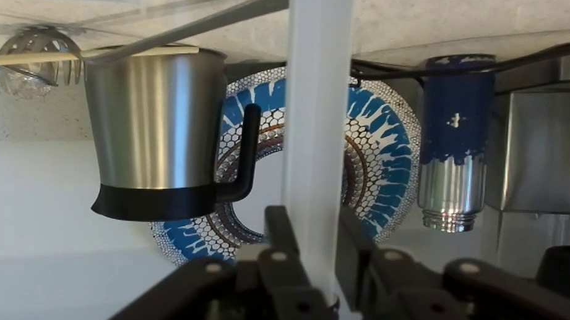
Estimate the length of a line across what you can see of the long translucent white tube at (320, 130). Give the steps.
True size ~ 2.1 cm
Edge pixels: (284, 129), (344, 132)
Size in the image = sqrt((344 - 284)**2 + (132 - 129)**2) = 60 px
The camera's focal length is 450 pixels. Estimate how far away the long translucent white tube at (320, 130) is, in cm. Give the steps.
Distance from the camera = focal length * true size / size in the image = 450 * 2.1 / 60 = 15.8 cm
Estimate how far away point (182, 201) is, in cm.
46.7
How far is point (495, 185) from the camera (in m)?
0.60
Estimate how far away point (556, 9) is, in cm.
29.8
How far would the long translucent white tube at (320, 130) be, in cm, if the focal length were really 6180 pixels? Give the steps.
Distance from the camera = focal length * true size / size in the image = 6180 * 2.1 / 60 = 216.3 cm
